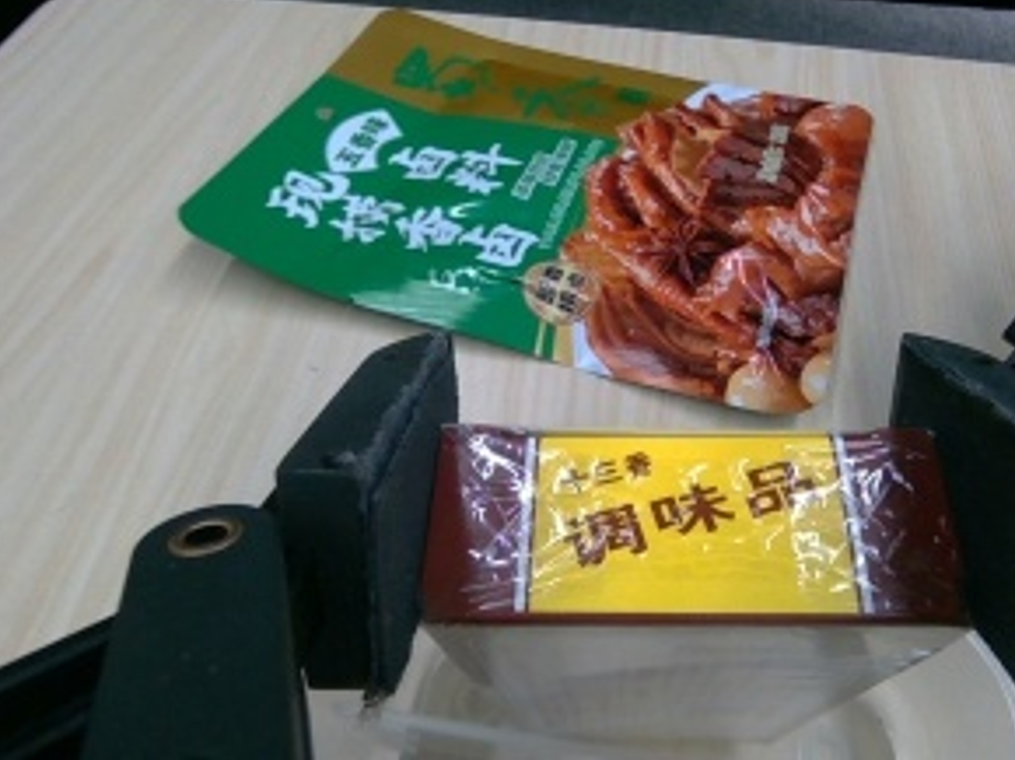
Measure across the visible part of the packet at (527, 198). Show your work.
Real size: about 22.9 cm
Opposite edges: (255, 141), (844, 266)
Apparent size = sqrt((844 - 255)^2 + (266 - 141)^2) = 602 px
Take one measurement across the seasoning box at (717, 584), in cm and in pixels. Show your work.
Real size: about 5.8 cm
Opposite edges: (425, 582), (960, 586)
Apparent size = sqrt((960 - 425)^2 + (586 - 582)^2) = 535 px
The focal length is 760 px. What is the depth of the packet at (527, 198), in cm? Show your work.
Distance = focal length * real size / apparent size = 760 * 22.9 / 602 = 28.9 cm
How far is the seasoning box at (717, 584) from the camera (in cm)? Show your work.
Distance = focal length * real size / apparent size = 760 * 5.8 / 535 = 8.2 cm
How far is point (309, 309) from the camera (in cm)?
27.0
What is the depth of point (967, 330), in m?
0.267
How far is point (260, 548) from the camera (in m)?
0.063
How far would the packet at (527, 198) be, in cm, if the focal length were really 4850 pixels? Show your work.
Distance = focal length * real size / apparent size = 4850 * 22.9 / 602 = 184.5 cm
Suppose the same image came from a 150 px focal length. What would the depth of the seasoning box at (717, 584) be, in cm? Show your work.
Distance = focal length * real size / apparent size = 150 * 5.8 / 535 = 1.6 cm
